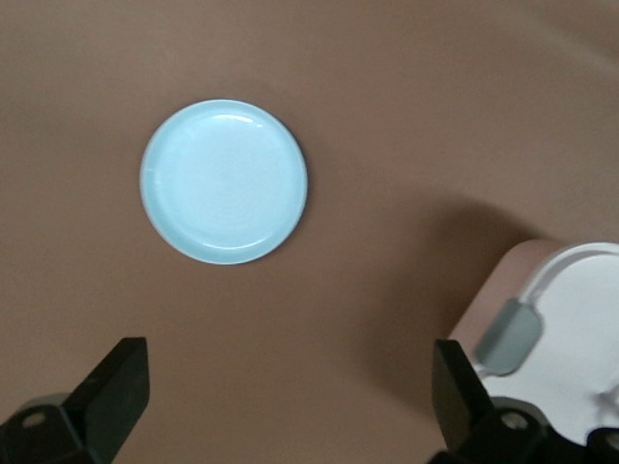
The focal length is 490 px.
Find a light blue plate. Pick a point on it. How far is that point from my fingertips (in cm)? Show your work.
Where the fingertips would meet: pixel (290, 366), depth ≈ 16.4 cm
Light blue plate: pixel (224, 183), depth ≈ 55.2 cm
Forward = object depth - fingertip depth = 55.2 - 16.4 = 38.8 cm
Right of the fingertips ≈ -10.0 cm
Down from the fingertips ≈ -6.2 cm
Distance = √(forward² + right² + down²) = √(38.8² + (-10.0)² + (-6.2)²) = 40.5 cm
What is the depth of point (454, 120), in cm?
54.5
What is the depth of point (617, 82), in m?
0.535
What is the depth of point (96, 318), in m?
0.579
